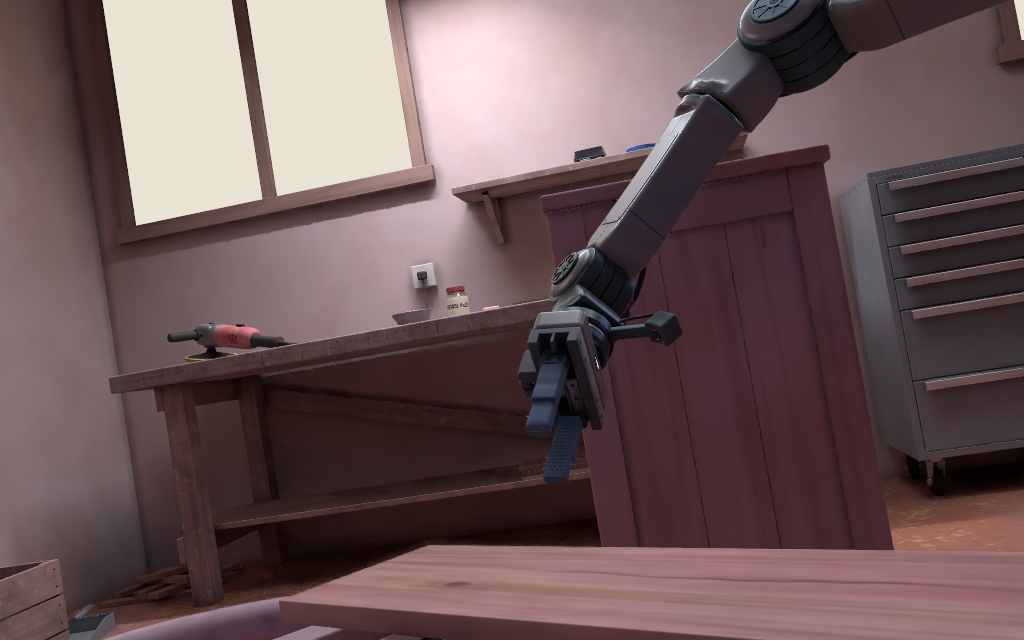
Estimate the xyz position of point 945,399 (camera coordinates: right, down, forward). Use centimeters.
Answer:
(123.9, 22.7, 258.7)

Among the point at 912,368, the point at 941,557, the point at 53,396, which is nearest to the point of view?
the point at 941,557

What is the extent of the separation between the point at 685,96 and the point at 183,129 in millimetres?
2993

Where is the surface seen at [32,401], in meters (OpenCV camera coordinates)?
(-1.633, 0.278, 3.084)

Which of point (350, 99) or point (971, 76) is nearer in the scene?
point (971, 76)

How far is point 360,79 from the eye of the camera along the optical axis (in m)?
3.40

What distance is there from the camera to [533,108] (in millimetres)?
3285

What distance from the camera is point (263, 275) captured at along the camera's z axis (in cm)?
346.8

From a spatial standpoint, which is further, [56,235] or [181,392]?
[56,235]

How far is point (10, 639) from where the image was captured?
2.20 metres

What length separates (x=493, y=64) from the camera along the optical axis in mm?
3313

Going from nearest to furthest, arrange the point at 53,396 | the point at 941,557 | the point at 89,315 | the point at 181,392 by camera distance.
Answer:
1. the point at 941,557
2. the point at 181,392
3. the point at 53,396
4. the point at 89,315

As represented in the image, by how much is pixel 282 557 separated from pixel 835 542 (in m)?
2.64

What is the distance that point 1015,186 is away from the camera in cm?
256.0

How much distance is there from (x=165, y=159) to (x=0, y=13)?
736 millimetres

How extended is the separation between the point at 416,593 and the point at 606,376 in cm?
55.4

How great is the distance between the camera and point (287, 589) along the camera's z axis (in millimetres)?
2886

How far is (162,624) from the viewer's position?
983 mm

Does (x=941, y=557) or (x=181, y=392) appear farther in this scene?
(x=181, y=392)

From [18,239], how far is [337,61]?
1295 millimetres

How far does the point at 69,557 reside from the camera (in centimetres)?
313.0

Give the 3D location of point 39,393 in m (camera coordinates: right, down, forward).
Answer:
(-1.630, 0.254, 3.124)

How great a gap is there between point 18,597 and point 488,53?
89.90 inches
